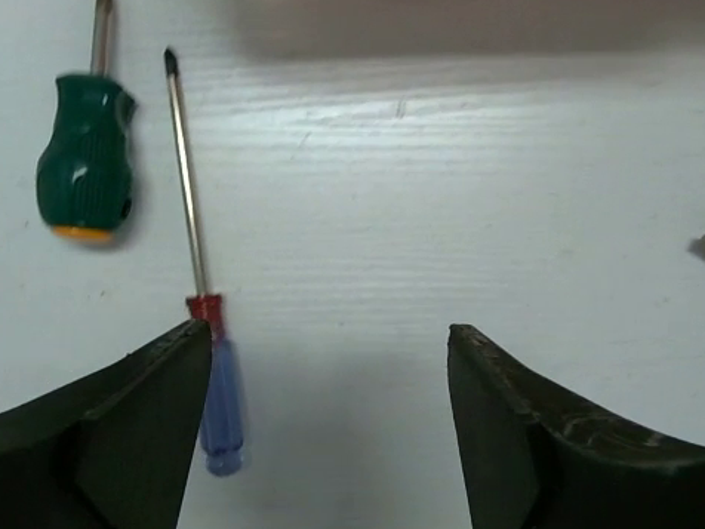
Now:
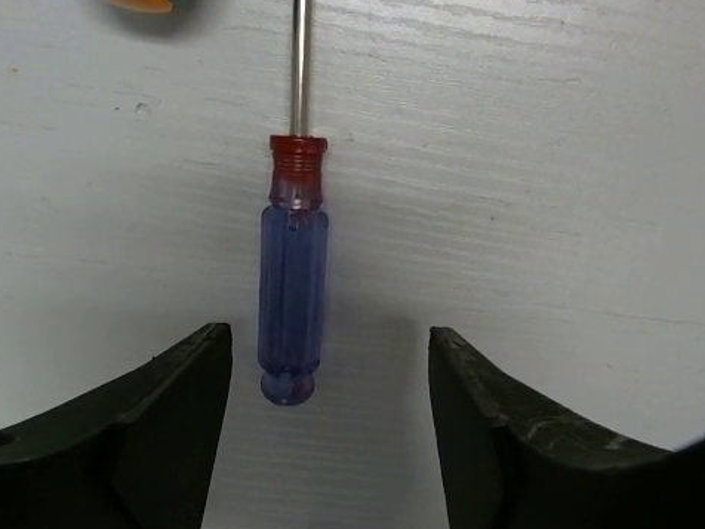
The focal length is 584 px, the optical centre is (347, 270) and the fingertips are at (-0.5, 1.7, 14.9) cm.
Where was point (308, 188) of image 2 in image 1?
[215, 327]
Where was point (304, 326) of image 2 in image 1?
[226, 417]
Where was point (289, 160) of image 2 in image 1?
[199, 311]
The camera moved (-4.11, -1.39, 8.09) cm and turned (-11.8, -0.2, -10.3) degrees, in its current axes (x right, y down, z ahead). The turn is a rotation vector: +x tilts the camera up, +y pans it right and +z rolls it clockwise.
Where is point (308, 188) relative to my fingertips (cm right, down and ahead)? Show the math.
Match in image 1: (215, 327)
Lens distortion: small
With the camera's turn undone = (215, 327) rotated by (11.8, 0.2, 10.3) degrees = (219, 182)
Disparity in x = 219 − 308 = -89 px
Pixels from centre = 219 − 347 = -128 px
Depth = (focal length × move right − pixels from centre × move ahead) / disparity = (584 × (-4.11) − (-128) × 8.09) / (-89) = (-2400.24 − (-1035.52)) / (-89) = -1364.72 / (-89) = 15.3 cm
Right of the camera = (x − centre x) × depth / focal length = (308 − 347) × 15.3 / 584 = -1.0 cm
Down from the camera = (y − centre y) × depth / focal length = (188 − 270) × 15.3 / 584 = -2.1 cm
From the fingertips = (right, down, depth) − fingertips = (-1.0, -2.1, 15.3) − (-0.5, 1.7, 14.9) = (-0.5, -3.8, 0.4) cm
Between the fingers? no
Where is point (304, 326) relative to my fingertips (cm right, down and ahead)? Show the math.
Match in image 1: (226, 417)
Lens distortion: small
With the camera's turn undone = (226, 417) rotated by (11.8, 0.2, 10.3) degrees = (218, 271)
Disparity in x = 218 − 304 = -86 px
Pixels from centre = 218 − 347 = -129 px
Depth = (focal length × move right − pixels from centre × move ahead) / disparity = (584 × (-4.11) − (-129) × 8.09) / (-86) = (-2400.24 − (-1043.61)) / (-86) = -1356.63 / (-86) = 15.8 cm
Right of the camera = (x − centre x) × depth / focal length = (304 − 347) × 15.8 / 584 = -1.2 cm
Down from the camera = (y − centre y) × depth / focal length = (326 − 270) × 15.8 / 584 = 1.5 cm
From the fingertips = (right, down, depth) − fingertips = (-1.2, 1.5, 15.8) − (-0.5, 1.7, 14.9) = (-0.7, -0.2, 0.9) cm
Between the fingers? maybe
